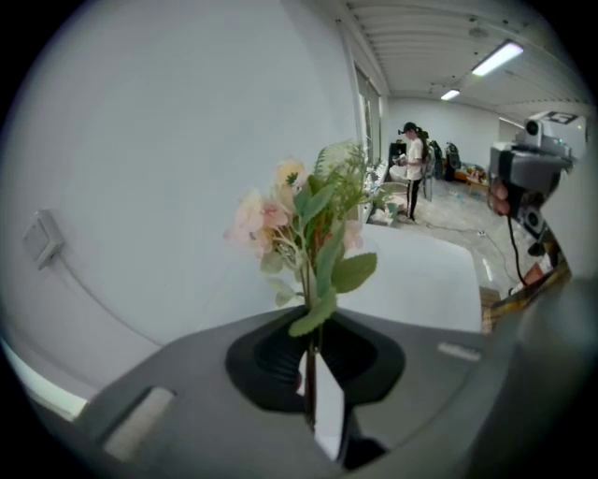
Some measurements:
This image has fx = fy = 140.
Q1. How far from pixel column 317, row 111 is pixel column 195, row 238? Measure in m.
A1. Around 0.875 meters, point to point.

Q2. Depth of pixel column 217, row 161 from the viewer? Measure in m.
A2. 0.345 meters from the camera.

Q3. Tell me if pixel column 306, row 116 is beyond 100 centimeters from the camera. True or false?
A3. false

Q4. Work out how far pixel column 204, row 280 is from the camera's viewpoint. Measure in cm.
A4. Roughly 39.5 centimeters.

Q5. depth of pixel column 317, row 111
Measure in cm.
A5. That's 64.2 centimeters.

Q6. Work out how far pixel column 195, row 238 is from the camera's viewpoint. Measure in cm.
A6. Around 35.2 centimeters.

